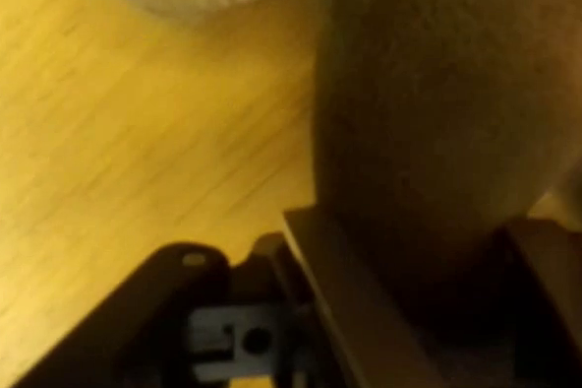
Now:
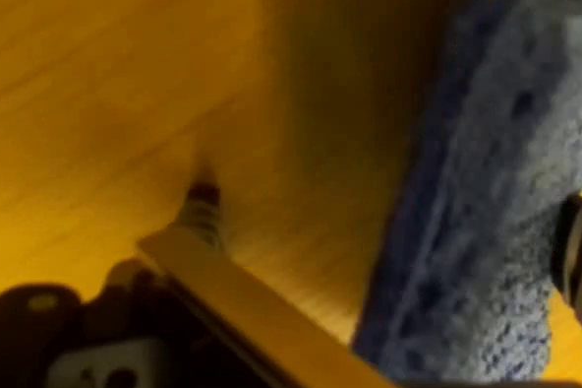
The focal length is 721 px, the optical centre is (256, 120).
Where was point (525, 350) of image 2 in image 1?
out of view
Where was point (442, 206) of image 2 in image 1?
out of view
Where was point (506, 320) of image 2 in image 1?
out of view
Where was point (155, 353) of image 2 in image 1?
on the gripper
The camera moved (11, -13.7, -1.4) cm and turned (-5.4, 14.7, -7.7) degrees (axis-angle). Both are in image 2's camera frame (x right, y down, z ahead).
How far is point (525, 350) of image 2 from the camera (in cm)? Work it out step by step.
In image 1: out of view, so can't triangulate
Depth by eye: about 16.5 cm
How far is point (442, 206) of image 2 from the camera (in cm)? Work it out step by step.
In image 1: out of view, so can't triangulate
Depth by eye: about 15.2 cm
